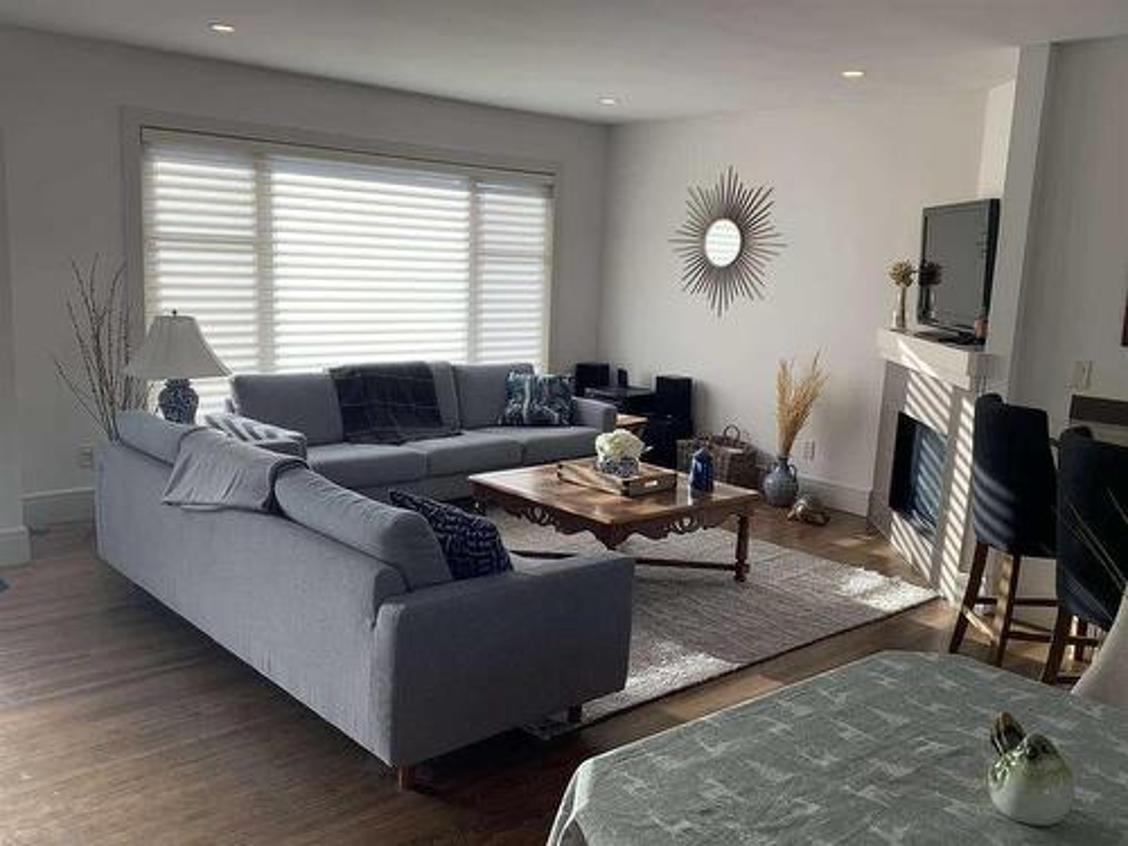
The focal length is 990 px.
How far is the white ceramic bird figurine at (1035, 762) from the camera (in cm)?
139.3
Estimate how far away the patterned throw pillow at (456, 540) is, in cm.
296.5
